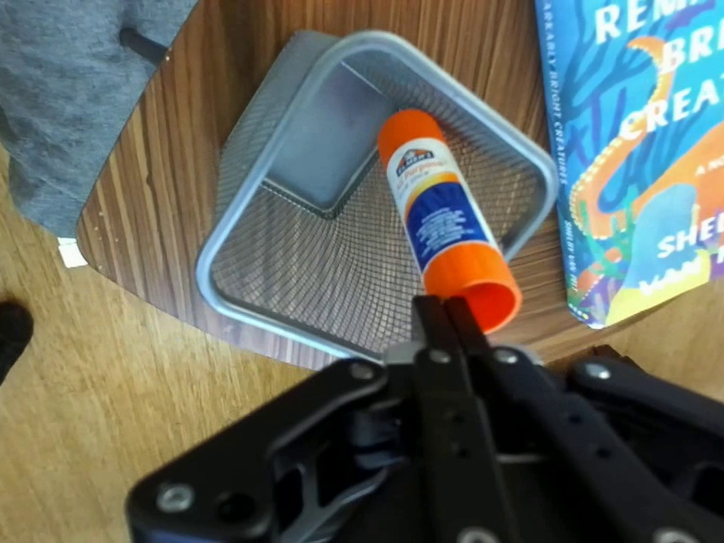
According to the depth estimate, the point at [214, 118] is 25.3 cm from the camera.
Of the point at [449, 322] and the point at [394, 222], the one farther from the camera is the point at [394, 222].
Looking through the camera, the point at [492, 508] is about 7.4 cm away.
